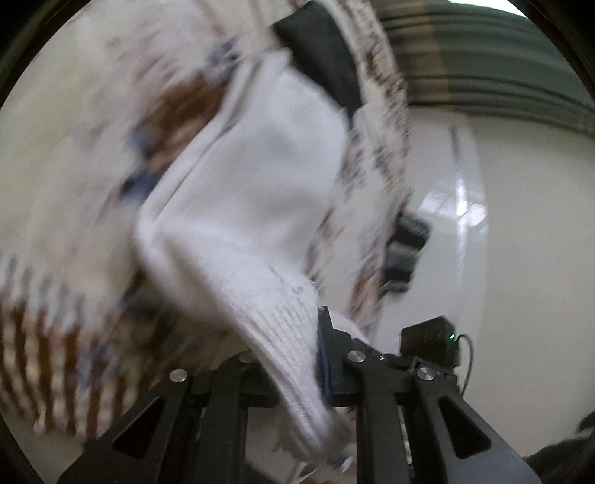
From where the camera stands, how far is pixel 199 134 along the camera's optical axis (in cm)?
18.1

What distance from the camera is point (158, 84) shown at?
0.131 meters

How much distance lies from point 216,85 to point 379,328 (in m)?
0.958

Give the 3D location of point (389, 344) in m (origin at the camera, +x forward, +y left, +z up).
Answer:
(0.844, -0.362, -0.390)

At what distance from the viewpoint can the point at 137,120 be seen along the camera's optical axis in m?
0.123

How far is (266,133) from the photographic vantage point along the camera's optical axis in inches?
9.54

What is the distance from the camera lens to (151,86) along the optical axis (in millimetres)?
125

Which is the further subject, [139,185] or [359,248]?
[359,248]

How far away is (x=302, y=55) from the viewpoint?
304 mm

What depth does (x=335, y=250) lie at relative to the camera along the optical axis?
466mm

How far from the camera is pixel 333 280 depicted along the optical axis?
47.1cm

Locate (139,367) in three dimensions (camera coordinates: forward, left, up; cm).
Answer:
(15.4, 15.4, -11.0)

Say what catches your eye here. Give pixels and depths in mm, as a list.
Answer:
- white knitted garment (253, 194): 235 mm
- pale glossy floor (459, 248): 900 mm
- striped dark sock (405, 246): 851 mm

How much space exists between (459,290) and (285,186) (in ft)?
3.097

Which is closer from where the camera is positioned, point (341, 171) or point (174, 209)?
point (174, 209)

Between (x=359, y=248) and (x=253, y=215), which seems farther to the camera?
(x=359, y=248)

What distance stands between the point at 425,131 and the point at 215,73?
1.522 m

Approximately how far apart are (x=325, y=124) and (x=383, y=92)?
2.172ft
